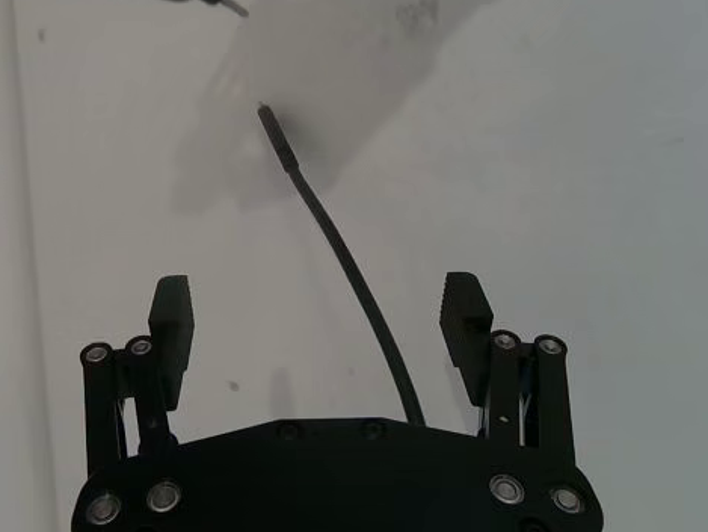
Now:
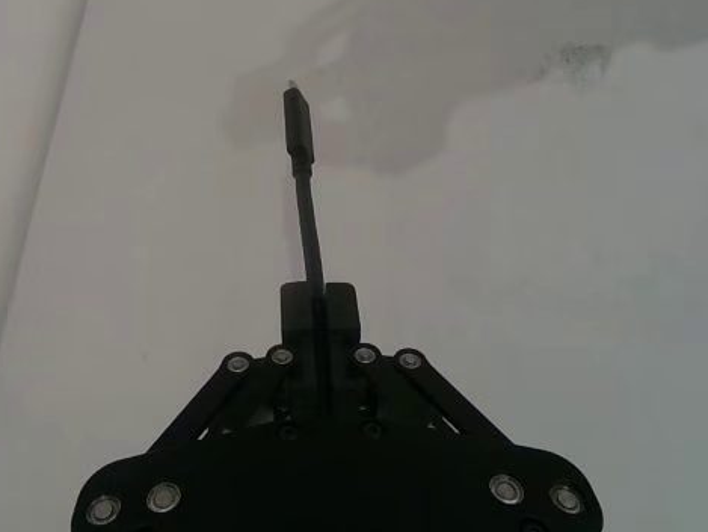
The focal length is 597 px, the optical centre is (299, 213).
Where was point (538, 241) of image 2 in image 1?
[431, 192]
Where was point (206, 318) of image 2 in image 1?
[195, 363]
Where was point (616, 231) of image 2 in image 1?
[491, 159]
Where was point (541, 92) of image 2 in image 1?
[392, 59]
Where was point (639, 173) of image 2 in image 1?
[493, 99]
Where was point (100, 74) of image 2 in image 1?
[47, 181]
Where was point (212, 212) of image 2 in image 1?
[170, 268]
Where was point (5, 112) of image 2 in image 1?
out of view
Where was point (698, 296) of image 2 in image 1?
[575, 192]
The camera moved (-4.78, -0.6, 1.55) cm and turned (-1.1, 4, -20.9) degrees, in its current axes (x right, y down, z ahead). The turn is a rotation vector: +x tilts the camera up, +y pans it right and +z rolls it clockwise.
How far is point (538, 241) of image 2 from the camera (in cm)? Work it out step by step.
In image 1: (431, 192)
Lens distortion: small
Corrected for the turn = (431, 192) rotated by (1.1, -4, 20.9) degrees = (390, 222)
Shift in x = 390 - 538 = -148 px
Pixels from centre = 390 - 299 = 91 px
Depth = (focal length × move right - pixels from centre × move ahead) / shift = (597 × (-4.78) - 91 × 1.55) / (-148) = (-2853.66 - 141.05) / (-148) = -2994.71 / (-148) = 20.2 cm
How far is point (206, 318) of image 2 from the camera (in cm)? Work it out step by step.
In image 1: (195, 363)
Lens distortion: small
Corrected for the turn = (195, 363) rotated by (1.1, -4, 20.9) degrees = (107, 299)
Shift in x = 107 - 206 = -99 px
Pixels from centre = 107 - 299 = -192 px
Depth = (focal length × move right - pixels from centre × move ahead) / shift = (597 × (-4.78) - (-192) × 1.55) / (-99) = (-2853.66 - (-297.6)) / (-99) = -2556.06 / (-99) = 25.8 cm
